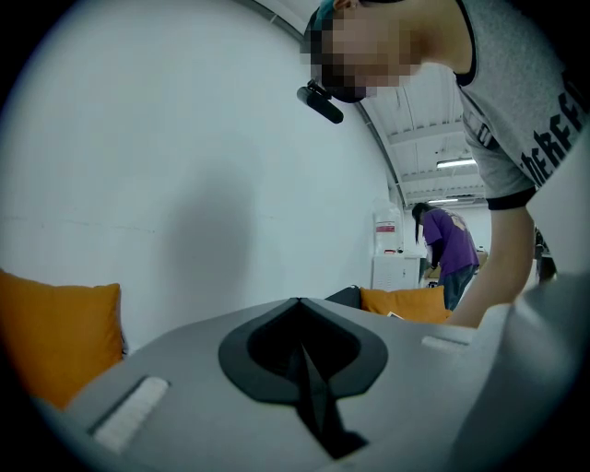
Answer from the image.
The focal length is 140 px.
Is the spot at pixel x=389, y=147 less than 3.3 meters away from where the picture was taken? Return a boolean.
true
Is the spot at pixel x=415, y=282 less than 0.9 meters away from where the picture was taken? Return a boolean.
false
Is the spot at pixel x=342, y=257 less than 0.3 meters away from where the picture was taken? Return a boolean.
false
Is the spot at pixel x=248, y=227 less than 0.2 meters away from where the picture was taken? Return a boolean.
false
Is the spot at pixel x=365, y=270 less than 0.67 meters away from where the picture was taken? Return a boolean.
false
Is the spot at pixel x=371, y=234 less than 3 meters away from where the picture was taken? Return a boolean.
true
